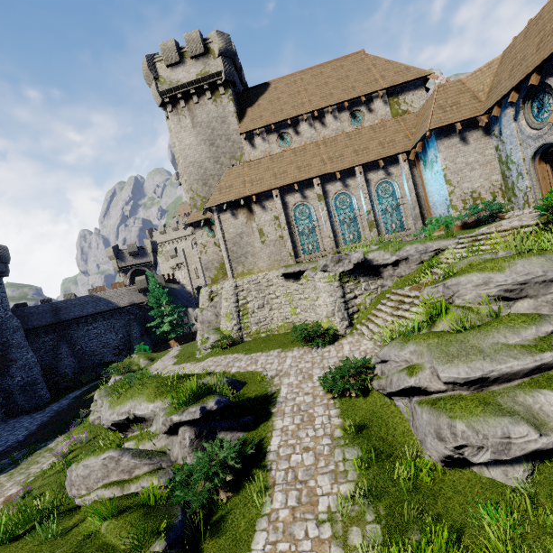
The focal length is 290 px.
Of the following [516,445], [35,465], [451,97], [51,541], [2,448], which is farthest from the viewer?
[2,448]

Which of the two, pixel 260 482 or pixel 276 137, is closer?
pixel 260 482

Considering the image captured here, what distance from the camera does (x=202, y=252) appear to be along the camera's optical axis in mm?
25255

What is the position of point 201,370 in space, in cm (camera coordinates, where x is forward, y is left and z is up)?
(1554, 402, -503)

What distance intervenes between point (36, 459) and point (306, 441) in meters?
17.6

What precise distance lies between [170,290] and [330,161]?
109ft

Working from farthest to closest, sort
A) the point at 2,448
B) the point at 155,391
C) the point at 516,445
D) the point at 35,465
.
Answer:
the point at 2,448 → the point at 35,465 → the point at 155,391 → the point at 516,445

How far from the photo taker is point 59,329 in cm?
3688

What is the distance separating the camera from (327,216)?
20.4 m

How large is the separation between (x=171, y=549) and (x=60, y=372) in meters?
39.4

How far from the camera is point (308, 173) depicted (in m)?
20.6

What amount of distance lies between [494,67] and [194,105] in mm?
21463

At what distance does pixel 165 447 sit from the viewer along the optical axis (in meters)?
8.59

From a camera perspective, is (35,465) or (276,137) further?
(276,137)

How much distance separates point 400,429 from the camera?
25.0 feet

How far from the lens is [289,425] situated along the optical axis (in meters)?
8.73

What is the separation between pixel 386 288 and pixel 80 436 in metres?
18.5

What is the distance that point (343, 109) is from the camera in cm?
2322

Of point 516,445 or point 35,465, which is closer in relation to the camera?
point 516,445

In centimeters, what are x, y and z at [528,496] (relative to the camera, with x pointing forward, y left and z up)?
(525, -458, -400)

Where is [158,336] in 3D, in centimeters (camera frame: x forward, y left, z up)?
(3984, 1626, -818)

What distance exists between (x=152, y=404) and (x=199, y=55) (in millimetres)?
26636

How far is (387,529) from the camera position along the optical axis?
200 inches
